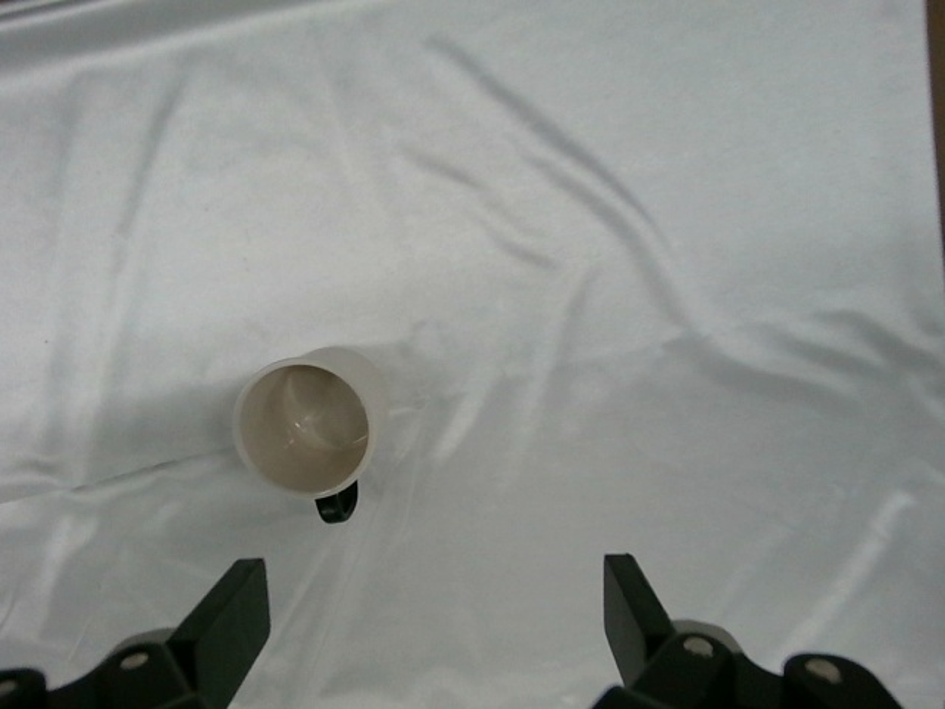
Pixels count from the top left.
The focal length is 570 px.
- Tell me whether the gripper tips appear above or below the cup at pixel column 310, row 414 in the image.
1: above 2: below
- 2
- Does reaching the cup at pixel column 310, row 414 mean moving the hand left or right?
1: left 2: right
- 1
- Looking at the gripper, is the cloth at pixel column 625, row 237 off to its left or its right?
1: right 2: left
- 1
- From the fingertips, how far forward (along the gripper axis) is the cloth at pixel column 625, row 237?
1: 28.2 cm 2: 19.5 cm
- 1
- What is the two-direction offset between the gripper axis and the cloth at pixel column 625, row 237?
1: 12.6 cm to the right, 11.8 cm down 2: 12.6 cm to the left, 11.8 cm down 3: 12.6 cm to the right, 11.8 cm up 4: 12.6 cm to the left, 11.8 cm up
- 3
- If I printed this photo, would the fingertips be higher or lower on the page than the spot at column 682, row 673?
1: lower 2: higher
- 2
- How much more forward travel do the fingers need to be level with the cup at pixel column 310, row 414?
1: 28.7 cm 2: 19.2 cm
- 1
